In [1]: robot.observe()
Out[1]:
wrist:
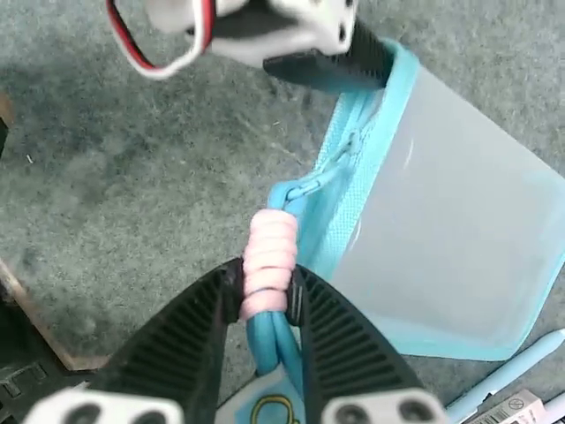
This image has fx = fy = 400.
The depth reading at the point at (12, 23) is 215 millimeters.
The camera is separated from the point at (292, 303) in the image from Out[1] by 122 millimeters.
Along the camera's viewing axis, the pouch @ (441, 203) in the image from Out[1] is 256 millimeters out.
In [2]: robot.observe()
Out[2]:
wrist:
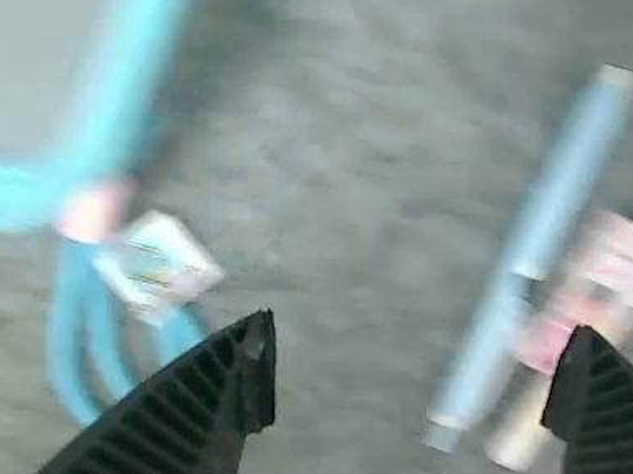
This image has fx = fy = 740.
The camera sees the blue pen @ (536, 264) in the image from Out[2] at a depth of 250 millimeters.
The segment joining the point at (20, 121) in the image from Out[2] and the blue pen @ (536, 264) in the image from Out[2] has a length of 175 millimeters.
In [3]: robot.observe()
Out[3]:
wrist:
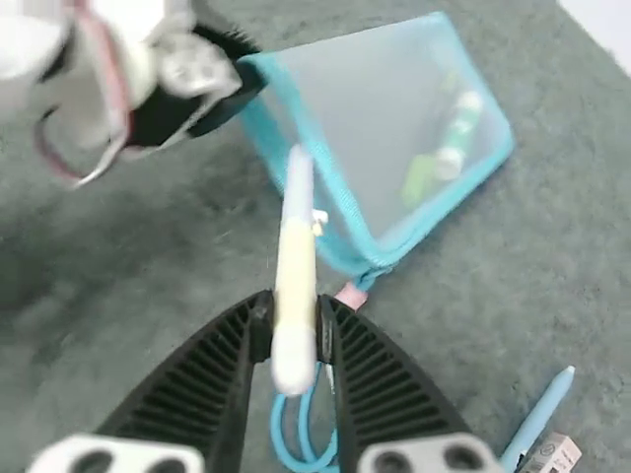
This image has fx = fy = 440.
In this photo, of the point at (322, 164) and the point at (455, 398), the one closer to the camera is the point at (322, 164).
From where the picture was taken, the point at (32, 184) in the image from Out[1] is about 226 millimeters away.
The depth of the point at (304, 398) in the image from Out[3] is 268 millimeters.
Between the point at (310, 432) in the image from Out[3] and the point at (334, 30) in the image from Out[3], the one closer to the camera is the point at (310, 432) in the image from Out[3].
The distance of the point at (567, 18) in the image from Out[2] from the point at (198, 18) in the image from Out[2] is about 118 millimeters.
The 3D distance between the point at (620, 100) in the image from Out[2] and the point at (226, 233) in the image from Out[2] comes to 140 millimeters.
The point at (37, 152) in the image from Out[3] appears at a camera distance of 269 millimeters.
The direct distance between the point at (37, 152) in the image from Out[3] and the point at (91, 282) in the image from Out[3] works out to 87 millimeters.
